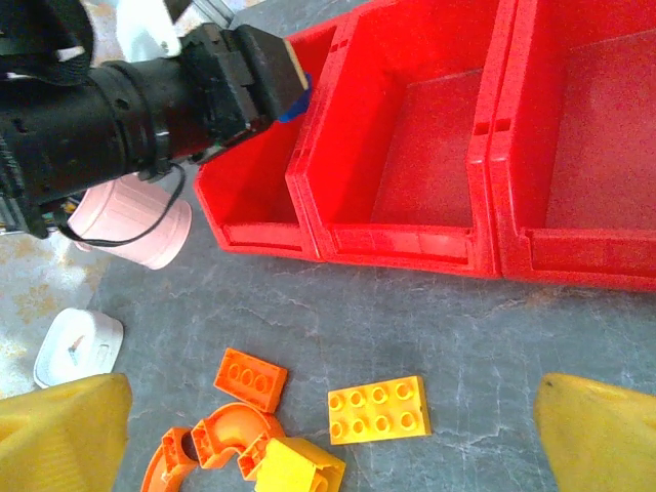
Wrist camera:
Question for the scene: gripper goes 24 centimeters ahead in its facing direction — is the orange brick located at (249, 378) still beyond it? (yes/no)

No.

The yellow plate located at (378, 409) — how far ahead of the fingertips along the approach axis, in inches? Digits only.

4.0

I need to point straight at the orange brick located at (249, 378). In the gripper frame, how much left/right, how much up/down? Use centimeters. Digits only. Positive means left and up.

6.4, -15.7

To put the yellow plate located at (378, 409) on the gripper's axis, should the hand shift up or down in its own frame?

down

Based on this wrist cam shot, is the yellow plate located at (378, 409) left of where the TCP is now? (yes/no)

No.

